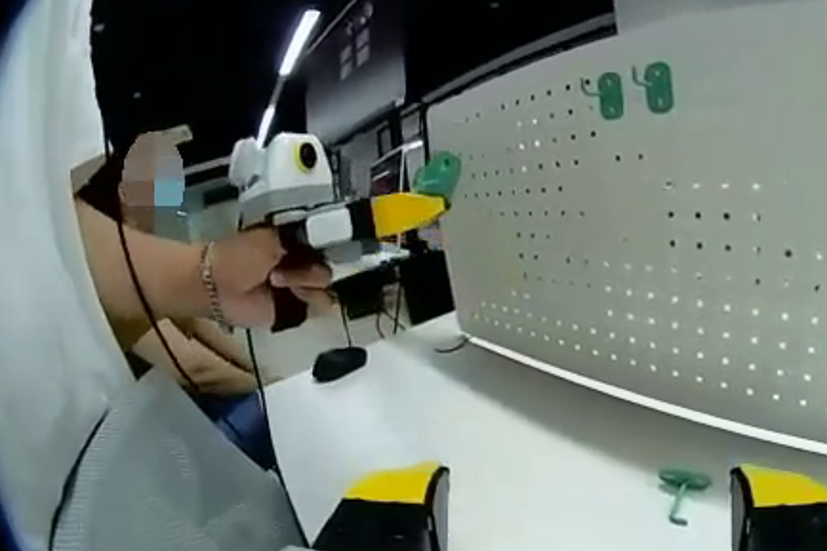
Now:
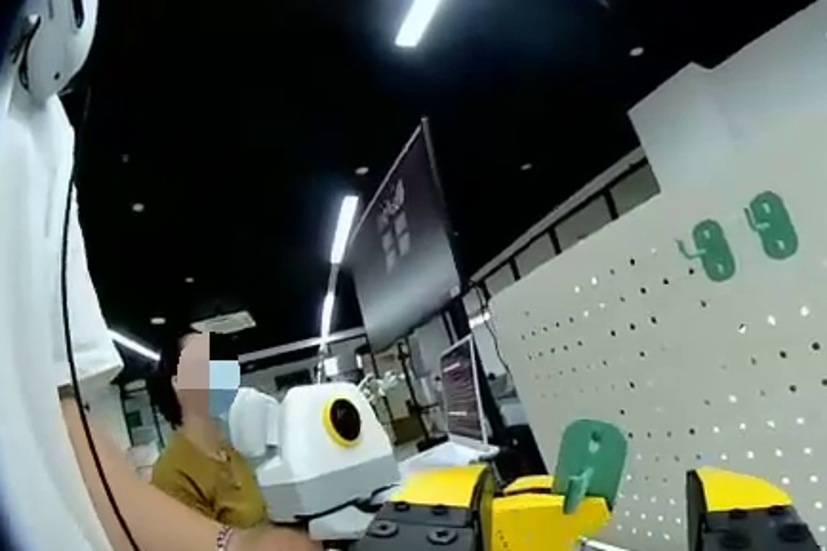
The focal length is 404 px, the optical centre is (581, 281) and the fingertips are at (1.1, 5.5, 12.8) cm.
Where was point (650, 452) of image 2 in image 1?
[535, 259]
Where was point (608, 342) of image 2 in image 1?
[516, 153]
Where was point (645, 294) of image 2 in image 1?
[552, 119]
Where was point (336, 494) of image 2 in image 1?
[295, 200]
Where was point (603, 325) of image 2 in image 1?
[514, 139]
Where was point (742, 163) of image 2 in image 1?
[657, 33]
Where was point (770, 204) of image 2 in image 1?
[661, 71]
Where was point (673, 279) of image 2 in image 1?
[576, 111]
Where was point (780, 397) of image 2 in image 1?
[653, 246]
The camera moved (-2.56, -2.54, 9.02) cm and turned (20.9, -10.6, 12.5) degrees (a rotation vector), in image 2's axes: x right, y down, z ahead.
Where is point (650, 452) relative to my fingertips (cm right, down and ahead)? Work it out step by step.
In image 1: (535, 259)
Lens distortion: too large to triangulate
Depth by eye ≈ 36.1 cm
Right of the camera ≈ 6.7 cm
Down from the camera ≈ 16.6 cm
Offset = (right, down, depth) - fingertips = (6.7, 16.6, 36.1) - (1.1, 5.5, 12.8) = (5.6, 11.1, 23.3) cm
Is that point where the fingertips would close? no
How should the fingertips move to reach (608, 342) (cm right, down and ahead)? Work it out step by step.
In image 1: (516, 153)
Lens distortion: too large to triangulate
Depth by eye ≈ 37.7 cm
Right of the camera = (x - centre x) * depth / focal length = (608 - 581) * 37.7 / 404 = 2.5 cm
Down from the camera = (y - centre y) * depth / focal length = (342 - 281) * 37.7 / 404 = 5.7 cm
Offset = (right, down, depth) - fingertips = (2.5, 5.7, 37.7) - (1.1, 5.5, 12.8) = (1.4, 0.2, 24.9) cm
Is that point where the fingertips would close? no
